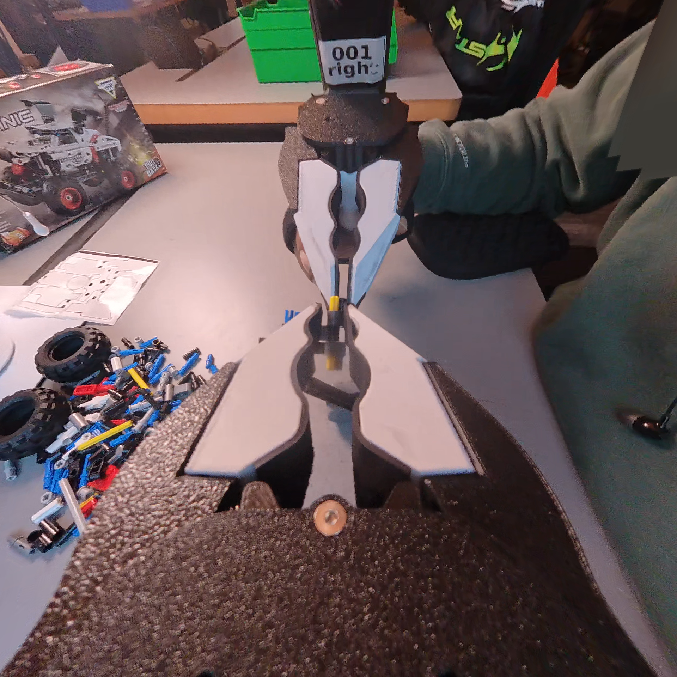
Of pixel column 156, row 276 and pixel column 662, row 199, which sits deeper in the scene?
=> pixel column 156, row 276
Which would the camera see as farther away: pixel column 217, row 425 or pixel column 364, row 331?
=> pixel column 364, row 331
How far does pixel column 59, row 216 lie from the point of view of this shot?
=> 40.9 cm
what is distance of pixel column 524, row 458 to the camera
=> 6.7 cm
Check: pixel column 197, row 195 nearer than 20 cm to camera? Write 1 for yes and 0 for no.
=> 0
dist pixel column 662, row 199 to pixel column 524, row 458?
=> 24.0 cm
